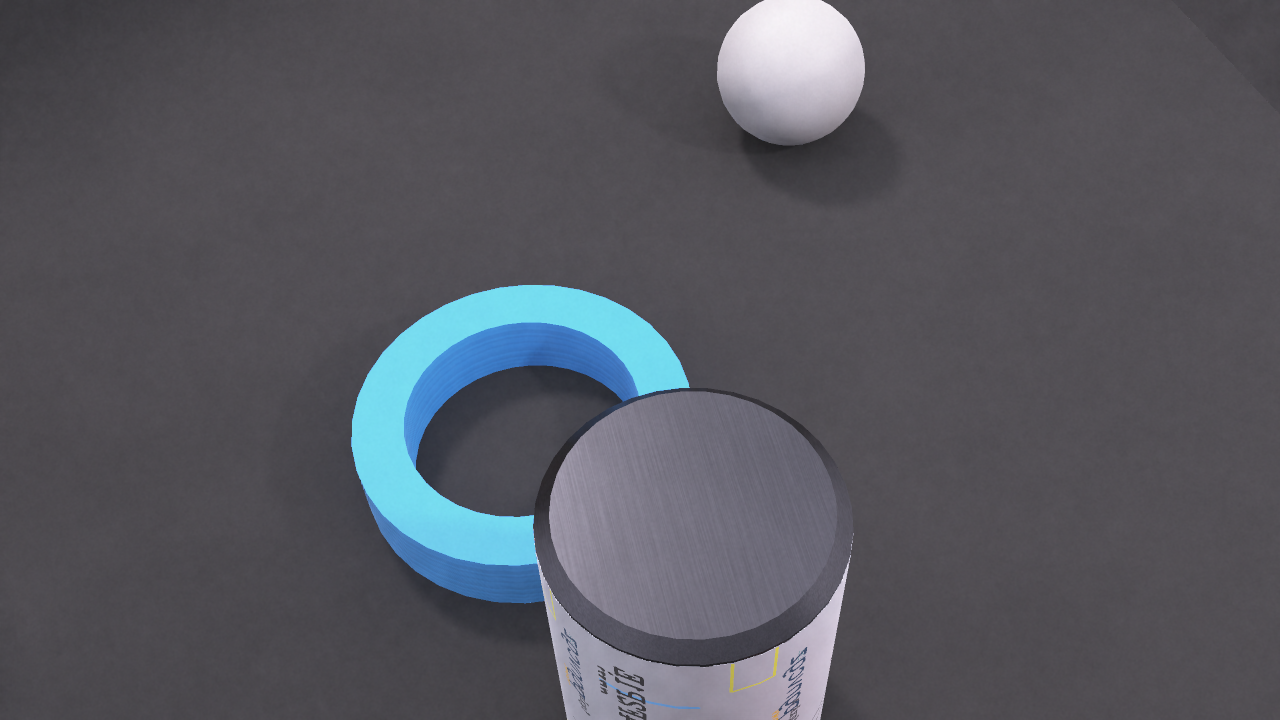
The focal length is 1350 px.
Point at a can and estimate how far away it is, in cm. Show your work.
Position in the image: (693, 561)
Edges: (536, 554), (850, 554)
Apparent size = 850 - 536 = 314 px
Actual size ≈ 7.1 cm
Depth = focal length * actual size / apparent size = 1350 * 7.1 / 314 = 30.5 cm
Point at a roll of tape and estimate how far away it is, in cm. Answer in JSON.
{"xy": [453, 364], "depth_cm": 45.8}
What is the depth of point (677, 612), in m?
0.29
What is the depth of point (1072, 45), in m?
0.57
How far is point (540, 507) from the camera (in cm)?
31.4
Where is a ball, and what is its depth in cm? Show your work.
Position in the image: (790, 70)
Edges: (717, 73), (864, 73)
Apparent size = 864 - 717 = 147 px
Actual size ≈ 5.5 cm
Depth = focal length * actual size / apparent size = 1350 * 5.5 / 147 = 50.5 cm
